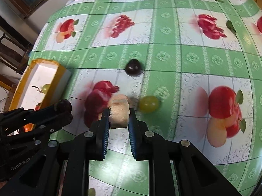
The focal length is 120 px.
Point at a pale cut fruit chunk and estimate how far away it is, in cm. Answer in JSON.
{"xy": [120, 113], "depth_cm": 11.0}
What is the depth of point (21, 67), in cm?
120.2
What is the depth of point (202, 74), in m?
0.15
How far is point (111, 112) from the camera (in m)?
0.11
